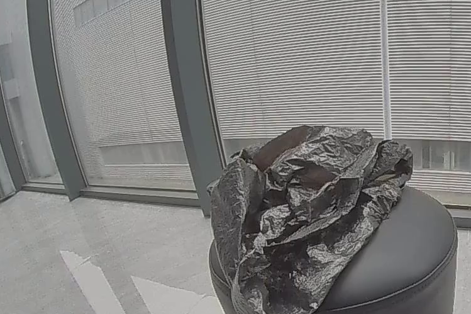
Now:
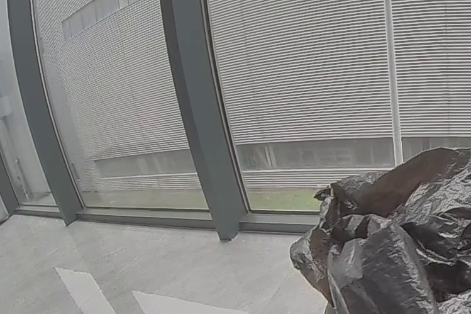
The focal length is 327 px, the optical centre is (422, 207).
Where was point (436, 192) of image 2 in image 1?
[290, 153]
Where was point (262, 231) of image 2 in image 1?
hidden
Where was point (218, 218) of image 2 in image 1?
[205, 197]
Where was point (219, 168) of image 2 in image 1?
[207, 155]
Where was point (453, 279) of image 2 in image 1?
[273, 194]
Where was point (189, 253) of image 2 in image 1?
[179, 226]
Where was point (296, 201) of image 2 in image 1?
hidden
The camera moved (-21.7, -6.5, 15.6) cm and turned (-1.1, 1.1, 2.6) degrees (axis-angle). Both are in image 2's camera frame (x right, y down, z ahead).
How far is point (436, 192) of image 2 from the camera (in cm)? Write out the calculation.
Same point in image 1: (290, 153)
Lens distortion: too large to triangulate
Depth ~ 26.4 cm
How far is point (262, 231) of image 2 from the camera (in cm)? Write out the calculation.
Same point in image 1: hidden, so can't triangulate
Depth ~ 122.3 cm
